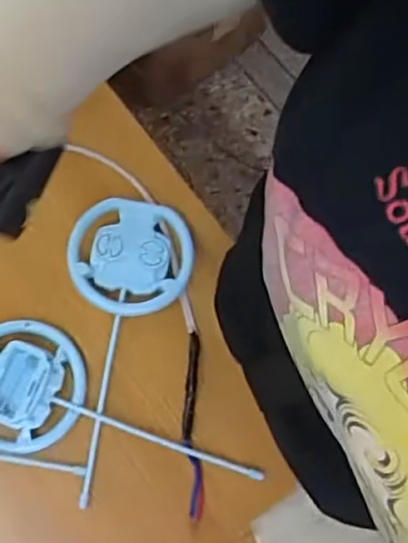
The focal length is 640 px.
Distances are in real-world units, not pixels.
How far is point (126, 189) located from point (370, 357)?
1.248 ft

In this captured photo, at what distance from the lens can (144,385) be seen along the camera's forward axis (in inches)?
20.23

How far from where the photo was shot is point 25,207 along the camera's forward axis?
14.59 inches

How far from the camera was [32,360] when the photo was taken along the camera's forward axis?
0.492 meters

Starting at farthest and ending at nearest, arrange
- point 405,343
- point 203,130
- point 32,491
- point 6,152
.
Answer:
1. point 203,130
2. point 32,491
3. point 6,152
4. point 405,343

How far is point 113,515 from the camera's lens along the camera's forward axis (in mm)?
494

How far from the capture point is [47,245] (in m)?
0.542

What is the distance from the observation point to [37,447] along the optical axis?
1.587ft

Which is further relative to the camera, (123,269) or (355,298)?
(123,269)

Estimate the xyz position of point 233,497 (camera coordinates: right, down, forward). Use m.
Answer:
(0.021, 0.174, 0.500)

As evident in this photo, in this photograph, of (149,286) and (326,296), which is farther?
(149,286)

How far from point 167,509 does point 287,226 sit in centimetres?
34.3

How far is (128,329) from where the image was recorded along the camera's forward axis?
1.724 ft

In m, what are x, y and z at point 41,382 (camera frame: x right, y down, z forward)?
(-0.127, 0.087, 0.486)

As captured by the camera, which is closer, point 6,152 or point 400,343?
point 400,343

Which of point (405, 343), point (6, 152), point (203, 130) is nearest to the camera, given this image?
point (405, 343)

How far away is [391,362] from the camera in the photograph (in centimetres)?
21.3

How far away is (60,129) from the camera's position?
1.092ft

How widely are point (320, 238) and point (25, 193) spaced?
204 mm

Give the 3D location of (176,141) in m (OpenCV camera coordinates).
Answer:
(-0.062, -0.286, 1.392)

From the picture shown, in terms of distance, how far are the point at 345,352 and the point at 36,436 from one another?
333 mm

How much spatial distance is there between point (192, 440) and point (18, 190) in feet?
0.828

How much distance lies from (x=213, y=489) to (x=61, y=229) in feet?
0.818
